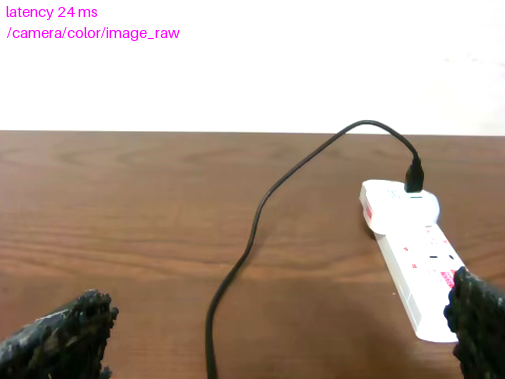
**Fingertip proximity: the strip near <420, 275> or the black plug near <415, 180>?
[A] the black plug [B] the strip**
B

